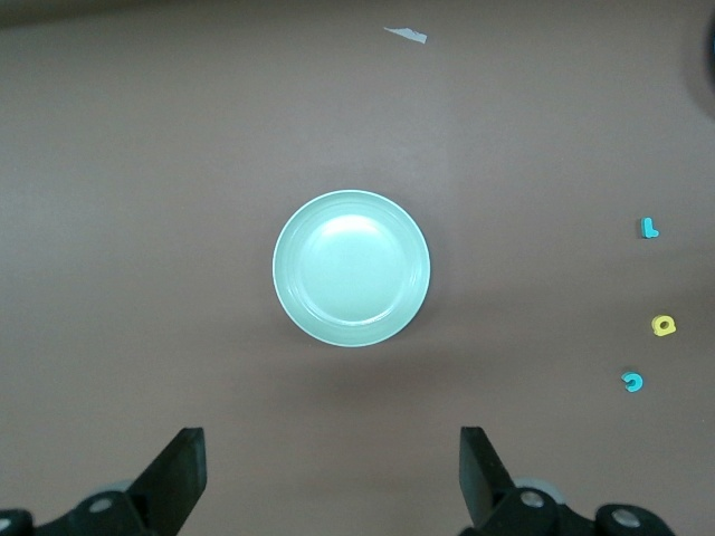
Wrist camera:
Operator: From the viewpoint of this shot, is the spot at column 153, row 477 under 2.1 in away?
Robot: Nope.
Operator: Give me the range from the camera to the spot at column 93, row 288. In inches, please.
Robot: 22.9 in, roughly.
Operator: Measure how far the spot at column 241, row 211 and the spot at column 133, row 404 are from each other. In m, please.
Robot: Approximately 0.310 m.
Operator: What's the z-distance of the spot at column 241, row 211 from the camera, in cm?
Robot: I'd estimate 56.2 cm.
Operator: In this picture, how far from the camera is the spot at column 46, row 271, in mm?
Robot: Maybe 581 mm.
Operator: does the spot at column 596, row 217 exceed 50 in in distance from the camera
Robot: Nope.
